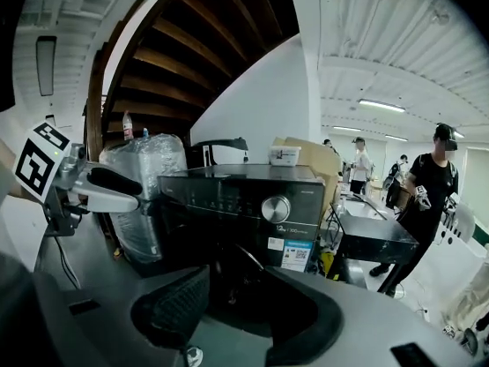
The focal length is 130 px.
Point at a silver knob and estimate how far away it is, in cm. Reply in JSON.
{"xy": [275, 208], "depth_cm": 28.6}
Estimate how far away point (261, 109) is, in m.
1.433
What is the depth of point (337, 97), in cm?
245.8
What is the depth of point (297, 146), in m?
1.045
